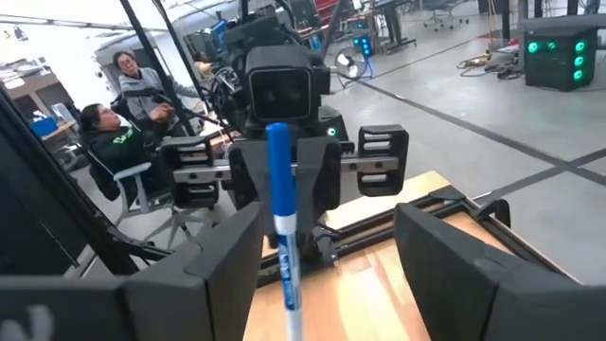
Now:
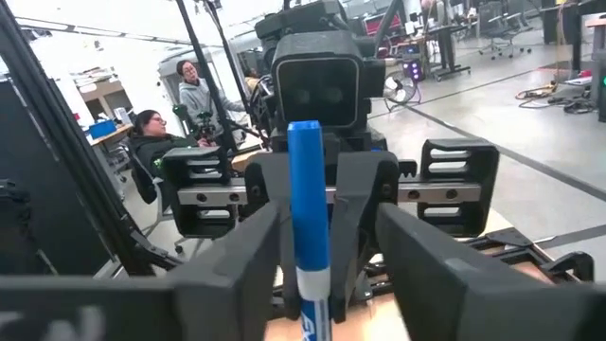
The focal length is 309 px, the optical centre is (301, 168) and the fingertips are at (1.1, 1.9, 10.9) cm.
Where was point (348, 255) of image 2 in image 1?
[306, 210]
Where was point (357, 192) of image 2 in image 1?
[311, 166]
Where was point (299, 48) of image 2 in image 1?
[265, 62]
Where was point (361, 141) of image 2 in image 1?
[313, 129]
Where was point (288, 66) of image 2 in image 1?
[257, 75]
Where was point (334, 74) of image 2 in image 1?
[292, 80]
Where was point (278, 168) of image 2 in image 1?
[253, 150]
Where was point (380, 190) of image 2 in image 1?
[328, 165]
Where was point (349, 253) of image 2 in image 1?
[308, 208]
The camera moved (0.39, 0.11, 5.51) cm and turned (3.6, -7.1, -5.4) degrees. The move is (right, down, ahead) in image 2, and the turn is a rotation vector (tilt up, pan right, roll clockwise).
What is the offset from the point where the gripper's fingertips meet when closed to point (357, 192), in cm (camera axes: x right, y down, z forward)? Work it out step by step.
Same point in image 1: (311, 166)
Lens distortion: small
Without the rotation = (311, 166) rotated by (-3.6, 7.1, 5.4) degrees = (349, 188)
Shift in x = 349 − 357 = -8 px, too small to triangulate
Depth ≈ 14.8 cm
Right of the camera = (x − centre x) × depth / focal length = (357 − 301) × 14.8 / 309 = 2.7 cm
Down from the camera = (y − centre y) × depth / focal length = (192 − 168) × 14.8 / 309 = 1.1 cm
From the fingertips = (right, down, depth) − fingertips = (2.7, 1.1, 14.8) − (1.1, 1.9, 10.9) = (1.6, -0.8, 3.9) cm
Between the fingers? no
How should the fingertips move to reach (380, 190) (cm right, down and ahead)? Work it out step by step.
Same point in image 1: (328, 165)
Lens distortion: small
Without the rotation = (328, 165) rotated by (-3.6, 7.1, 5.4) degrees = (366, 189)
Shift in x = 366 − 380 = -14 px
Pixels from centre = 366 − 301 = 65 px
Depth = (focal length × move right − pixels from centre × move ahead) / shift = (309 × 0.39 − 65 × 5.51) / (-14) = (120.51 − 358.15) / (-14) = -237.64 / (-14) = 17.0 cm
Right of the camera = (x − centre x) × depth / focal length = (380 − 301) × 17.0 / 309 = 4.3 cm
Down from the camera = (y − centre y) × depth / focal length = (190 − 168) × 17.0 / 309 = 1.2 cm
From the fingertips = (right, down, depth) − fingertips = (4.3, 1.2, 17.0) − (1.1, 1.9, 10.9) = (3.2, -0.7, 6.1) cm
Between the fingers? no
